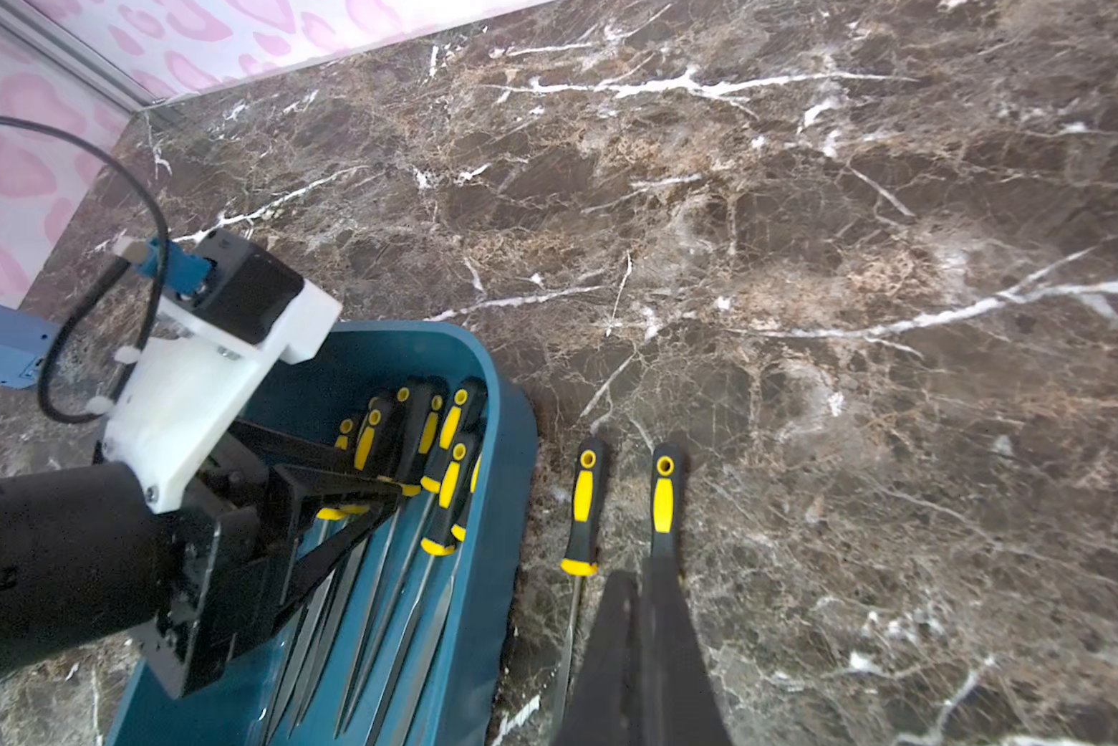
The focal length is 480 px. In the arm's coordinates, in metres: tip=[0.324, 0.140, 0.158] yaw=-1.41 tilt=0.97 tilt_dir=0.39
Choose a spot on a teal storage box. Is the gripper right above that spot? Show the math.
Teal storage box: pixel (369, 356)
Where the gripper would land: (726, 594)
Offset right in the image ≈ -0.189 m
Offset up in the image ≈ 0.112 m
Image right, in the arm's axes = (cos(yaw), sin(yaw)) = (cos(-1.41), sin(-1.41)) = (0.160, -0.987)
Image up, in the arm's axes = (-sin(yaw), cos(yaw)) = (0.987, 0.160)
Move = offset right × image right + offset up × image up = -0.189 × (0.160, -0.987) + 0.112 × (0.987, 0.160) = (0.080, 0.204) m
New position = tip + move = (0.324, 0.140) + (0.080, 0.204) = (0.404, 0.344) m
Length of the move = √(0.080² + 0.204²) = 0.219 m
Lined up (within 0.02 m)? 0.219 ≥ 0.02, so no
